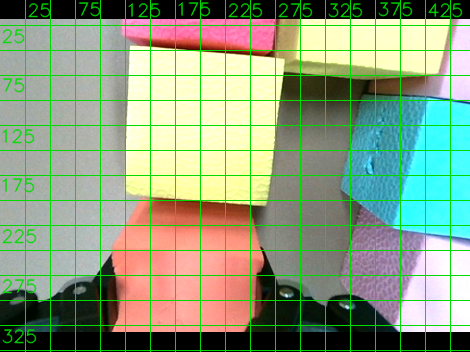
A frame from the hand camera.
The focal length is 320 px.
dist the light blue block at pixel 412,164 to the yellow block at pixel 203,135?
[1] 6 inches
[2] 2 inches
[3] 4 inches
3

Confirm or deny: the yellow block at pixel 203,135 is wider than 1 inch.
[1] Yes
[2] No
1

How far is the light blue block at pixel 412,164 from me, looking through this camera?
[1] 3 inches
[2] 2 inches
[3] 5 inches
3

